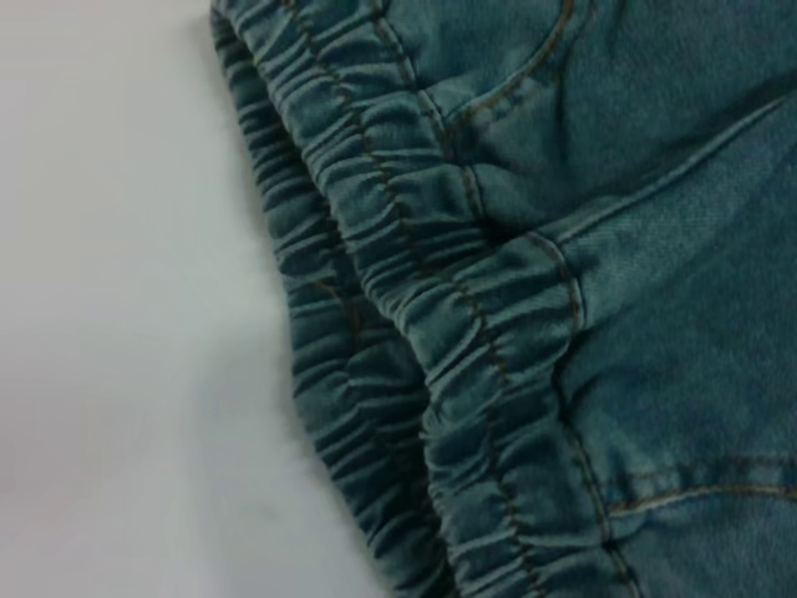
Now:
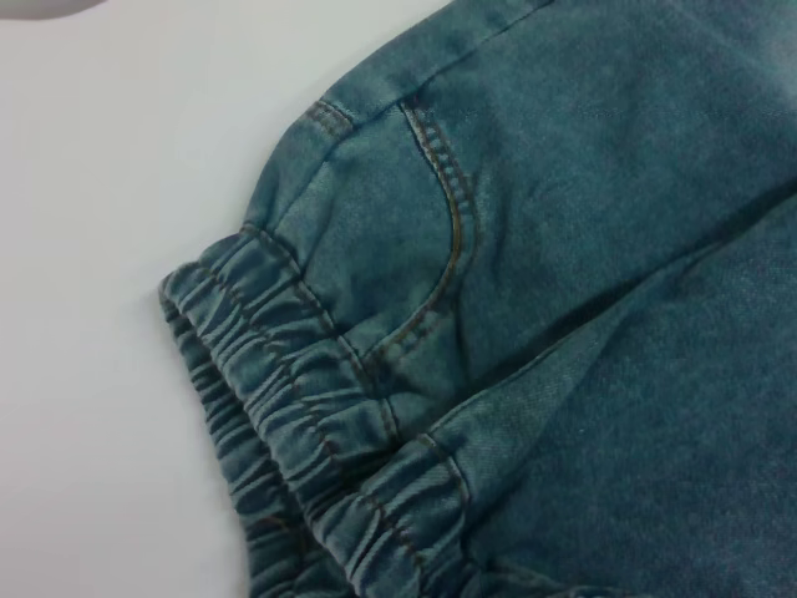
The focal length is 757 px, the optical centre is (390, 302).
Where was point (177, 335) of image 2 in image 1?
[227, 66]
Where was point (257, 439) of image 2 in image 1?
[313, 193]
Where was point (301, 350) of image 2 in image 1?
[375, 99]
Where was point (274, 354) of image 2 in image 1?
[343, 98]
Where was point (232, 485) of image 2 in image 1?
[278, 241]
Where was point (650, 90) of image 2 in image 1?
out of view
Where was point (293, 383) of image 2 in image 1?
[362, 133]
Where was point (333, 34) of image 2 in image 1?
out of view
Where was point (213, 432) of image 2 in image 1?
[261, 182]
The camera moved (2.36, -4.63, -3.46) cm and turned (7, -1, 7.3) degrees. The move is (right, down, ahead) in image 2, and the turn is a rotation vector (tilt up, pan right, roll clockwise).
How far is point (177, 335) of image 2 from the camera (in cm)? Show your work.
Match in image 1: (227, 66)
Lens distortion: small
Corrected for the turn = (227, 66) rotated by (-7, 1, -7.3) degrees = (223, 185)
Shift in y = 185 - 335 = -150 px
Pixels from centre = 185 - 302 = -117 px
Depth = (focal length · move down - pixels from centre · move ahead) / shift = (757 · (-4.63) - (-117) · (-3.46)) / (-150) = (-3504.91 - 404.82) / (-150) = -3909.73 / (-150) = 26.1 cm
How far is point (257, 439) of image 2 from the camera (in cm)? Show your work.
Match in image 1: (313, 193)
Lens distortion: small
Corrected for the turn = (313, 193) rotated by (-7, 1, -7.3) degrees = (320, 296)
Shift in y = 296 - 439 = -143 px
Pixels from centre = 296 - 302 = -6 px
Depth = (focal length · move down - pixels from centre · move ahead) / shift = (757 · (-4.63) - (-6) · (-3.46)) / (-143) = (-3504.91 - 20.76) / (-143) = -3525.67 / (-143) = 24.7 cm
